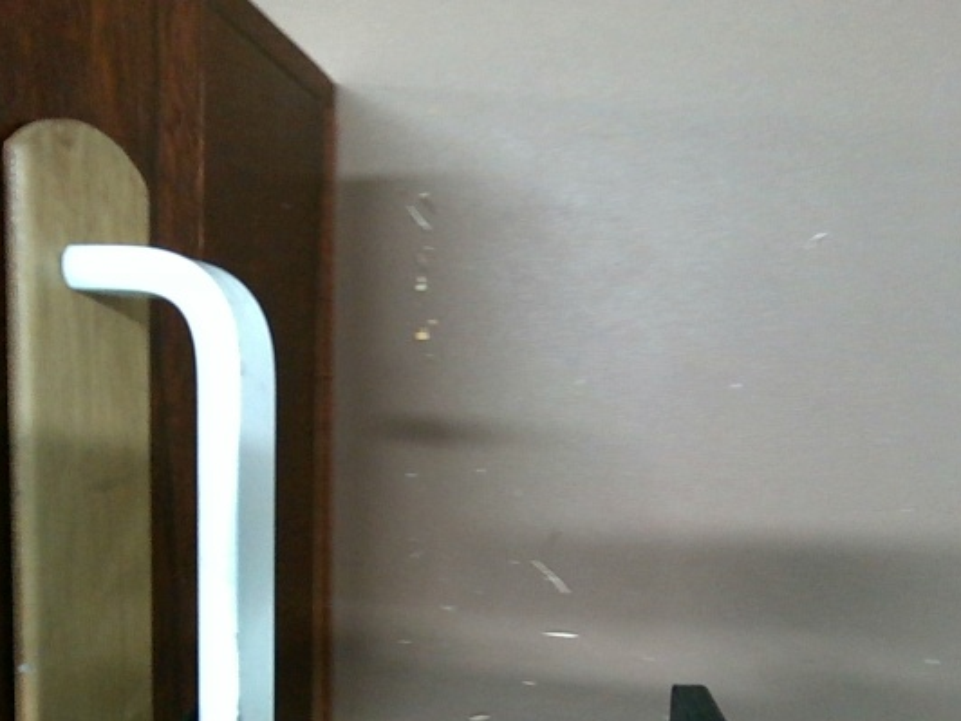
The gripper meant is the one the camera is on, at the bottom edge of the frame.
Input: Please tell me if, in the camera image, the end effector must shift up or down to be aimed at the white handle at (223,315).
Output: up
Input: Which side of the fingers is the white handle at (223,315) on, and how far over? In centimeters, please. Just the number. Positive means left.
Output: 4
Input: I want to know how far the white handle at (223,315) is from the camera. In centimeters, please. Just the number.
Output: 12
